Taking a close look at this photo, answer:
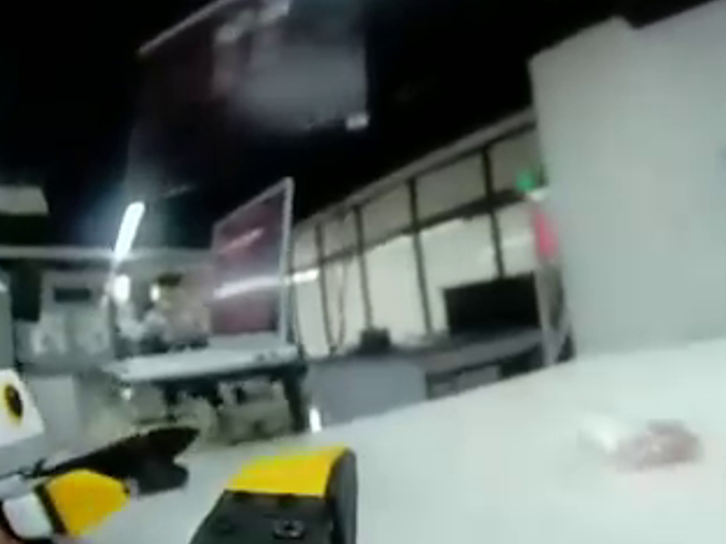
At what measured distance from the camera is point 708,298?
90.72 inches

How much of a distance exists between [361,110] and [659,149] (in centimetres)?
259.6

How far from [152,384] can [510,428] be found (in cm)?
46.6

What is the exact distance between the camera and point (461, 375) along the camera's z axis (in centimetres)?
248.9

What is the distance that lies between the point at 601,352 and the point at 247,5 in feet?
9.185

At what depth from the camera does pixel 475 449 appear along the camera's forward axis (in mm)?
534

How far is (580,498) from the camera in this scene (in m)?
0.323

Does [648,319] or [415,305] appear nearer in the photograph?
[648,319]

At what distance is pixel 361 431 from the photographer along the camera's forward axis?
73.7 cm

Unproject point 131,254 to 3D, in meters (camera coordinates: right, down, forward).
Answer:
(-2.599, -0.133, 5.021)

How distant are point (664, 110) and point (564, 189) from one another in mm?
841

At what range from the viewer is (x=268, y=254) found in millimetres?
762

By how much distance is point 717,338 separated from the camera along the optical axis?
2250 millimetres

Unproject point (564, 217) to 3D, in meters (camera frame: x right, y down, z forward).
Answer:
(1.291, -0.352, 2.979)

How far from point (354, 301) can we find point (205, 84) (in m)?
4.578

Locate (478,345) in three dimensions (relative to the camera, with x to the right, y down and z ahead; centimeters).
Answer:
(60.6, 39.6, 257.8)

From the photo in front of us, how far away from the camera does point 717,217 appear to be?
225.5 centimetres

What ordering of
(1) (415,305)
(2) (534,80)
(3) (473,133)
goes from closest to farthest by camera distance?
(2) (534,80) → (3) (473,133) → (1) (415,305)

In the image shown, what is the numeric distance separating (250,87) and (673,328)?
8.829 ft

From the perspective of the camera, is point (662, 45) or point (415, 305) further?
point (415, 305)

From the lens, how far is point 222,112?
814 millimetres

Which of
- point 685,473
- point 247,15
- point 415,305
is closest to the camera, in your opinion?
point 685,473

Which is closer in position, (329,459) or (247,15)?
(329,459)
